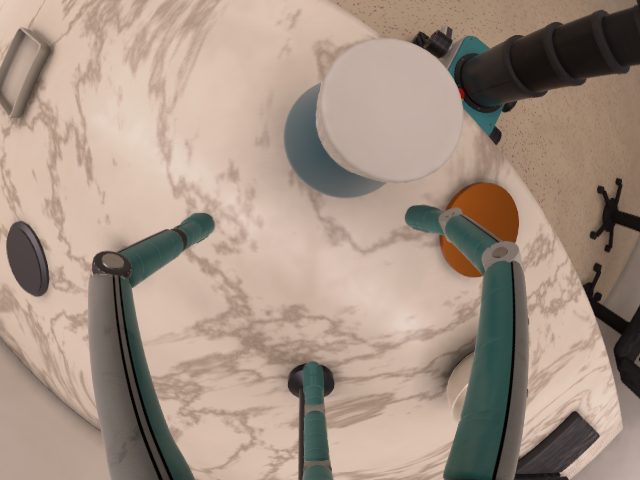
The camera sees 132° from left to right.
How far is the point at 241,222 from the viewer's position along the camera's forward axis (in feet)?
0.77

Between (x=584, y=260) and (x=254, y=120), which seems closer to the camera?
(x=254, y=120)

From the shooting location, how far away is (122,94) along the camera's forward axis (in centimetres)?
19.2

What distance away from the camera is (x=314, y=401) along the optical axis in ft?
0.54

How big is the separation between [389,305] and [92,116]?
0.36m

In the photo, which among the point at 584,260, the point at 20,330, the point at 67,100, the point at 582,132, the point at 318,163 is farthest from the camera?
the point at 584,260

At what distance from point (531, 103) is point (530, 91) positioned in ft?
3.02

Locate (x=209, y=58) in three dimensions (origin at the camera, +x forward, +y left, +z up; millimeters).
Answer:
(191, 96, 157)

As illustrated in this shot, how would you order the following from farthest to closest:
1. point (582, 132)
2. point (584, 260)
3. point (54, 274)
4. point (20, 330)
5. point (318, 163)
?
1. point (584, 260)
2. point (582, 132)
3. point (20, 330)
4. point (54, 274)
5. point (318, 163)

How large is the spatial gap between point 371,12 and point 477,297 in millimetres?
1240

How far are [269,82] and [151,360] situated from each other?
331 mm

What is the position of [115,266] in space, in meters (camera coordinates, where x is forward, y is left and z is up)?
(0.072, 0.065, -0.008)

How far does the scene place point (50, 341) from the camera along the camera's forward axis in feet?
0.88

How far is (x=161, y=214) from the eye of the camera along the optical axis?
8.94 inches

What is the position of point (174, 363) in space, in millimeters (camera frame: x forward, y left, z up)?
(275, 173, -147)

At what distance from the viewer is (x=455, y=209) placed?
0.421 feet

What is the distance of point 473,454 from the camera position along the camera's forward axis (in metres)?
0.03

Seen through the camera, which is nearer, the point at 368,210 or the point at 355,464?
the point at 368,210

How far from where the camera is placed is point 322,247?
243 mm

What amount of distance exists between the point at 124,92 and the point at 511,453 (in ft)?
1.07

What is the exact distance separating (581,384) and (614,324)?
1.52 meters

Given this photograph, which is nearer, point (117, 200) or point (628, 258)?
point (117, 200)

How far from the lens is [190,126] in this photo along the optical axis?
0.21 meters
